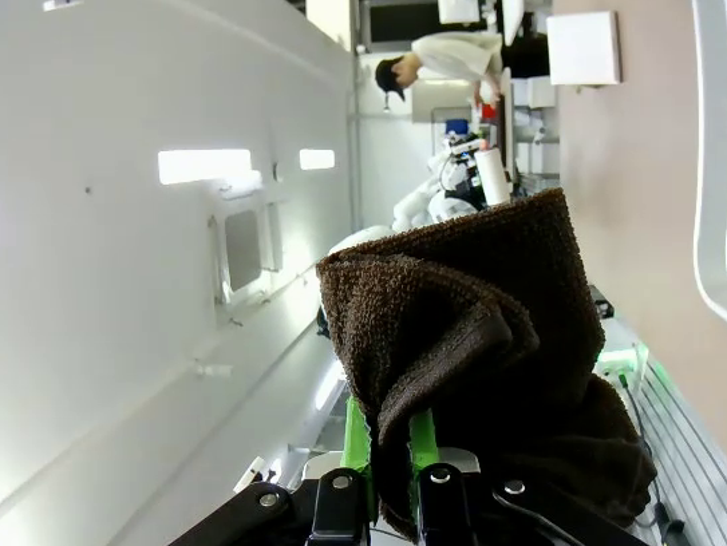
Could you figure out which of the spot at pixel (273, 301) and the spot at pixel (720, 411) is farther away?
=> spot at pixel (273, 301)
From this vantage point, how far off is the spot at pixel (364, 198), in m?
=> 5.58
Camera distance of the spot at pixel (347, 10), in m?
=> 4.81
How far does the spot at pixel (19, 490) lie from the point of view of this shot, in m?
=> 1.46
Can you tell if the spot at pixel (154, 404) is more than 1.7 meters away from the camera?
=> Yes
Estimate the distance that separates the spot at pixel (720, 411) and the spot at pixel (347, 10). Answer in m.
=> 5.43
